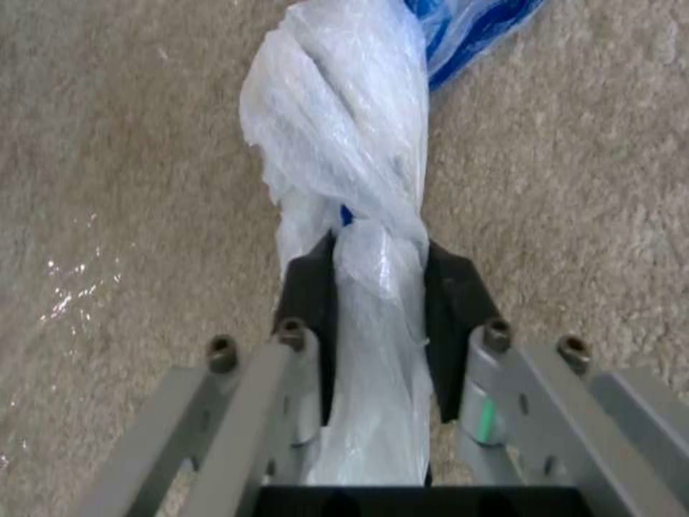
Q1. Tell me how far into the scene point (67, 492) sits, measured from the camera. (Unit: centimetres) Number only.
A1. 15.7

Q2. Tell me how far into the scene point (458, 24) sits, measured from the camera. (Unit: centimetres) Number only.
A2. 12.8

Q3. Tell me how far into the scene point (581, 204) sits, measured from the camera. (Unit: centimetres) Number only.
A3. 13.5

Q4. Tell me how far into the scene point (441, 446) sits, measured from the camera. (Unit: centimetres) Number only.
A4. 13.9

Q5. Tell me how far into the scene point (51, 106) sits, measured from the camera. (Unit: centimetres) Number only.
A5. 16.0

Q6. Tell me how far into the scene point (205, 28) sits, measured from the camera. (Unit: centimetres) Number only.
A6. 15.2

